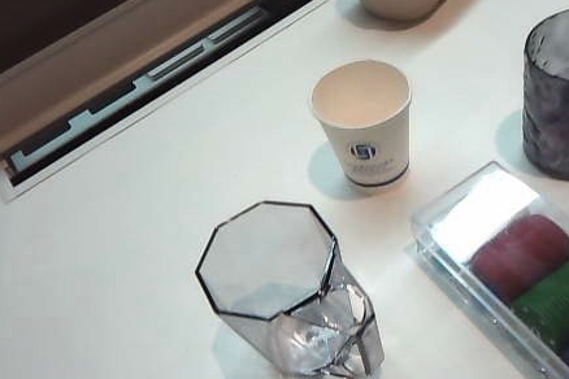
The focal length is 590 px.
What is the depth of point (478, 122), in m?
0.489
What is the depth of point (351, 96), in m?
0.450
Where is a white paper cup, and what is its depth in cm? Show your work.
Position in the image: (359, 101)
Endpoints: (344, 67), (401, 174)
Apparent span = sqrt((401 - 344)^2 + (174 - 67)^2) = 121 px
True span: about 9.2 cm
Distance from the camera = focal length * true span / apparent span = 590 * 9.2 / 121 = 44.9 cm
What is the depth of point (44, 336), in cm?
45.0
